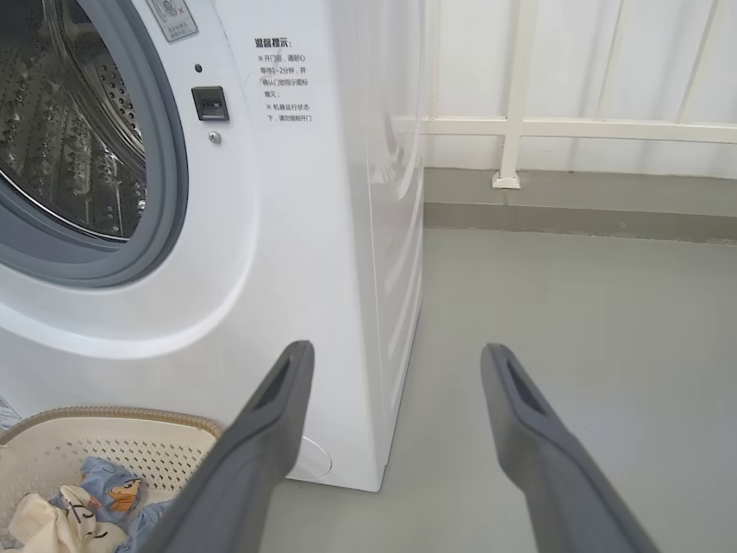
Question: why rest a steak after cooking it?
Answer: Resting lets the juices settle back into the meat so less runs out when you cut it.

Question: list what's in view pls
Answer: A front-load washing machine with its drum open, a laundry basket with clothes, a white railing, a grey floor and ledge, and two grey gripper fingers.

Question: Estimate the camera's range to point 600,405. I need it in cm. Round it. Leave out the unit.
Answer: 60

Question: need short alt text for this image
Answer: Gripper facing a washing machine and laundry basket

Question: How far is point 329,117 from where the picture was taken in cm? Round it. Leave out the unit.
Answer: 25

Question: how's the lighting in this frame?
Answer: Bright and fairly even

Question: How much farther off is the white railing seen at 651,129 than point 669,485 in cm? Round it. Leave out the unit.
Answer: 45

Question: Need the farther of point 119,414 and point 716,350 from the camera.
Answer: point 716,350

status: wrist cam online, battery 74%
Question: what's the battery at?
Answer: 74%

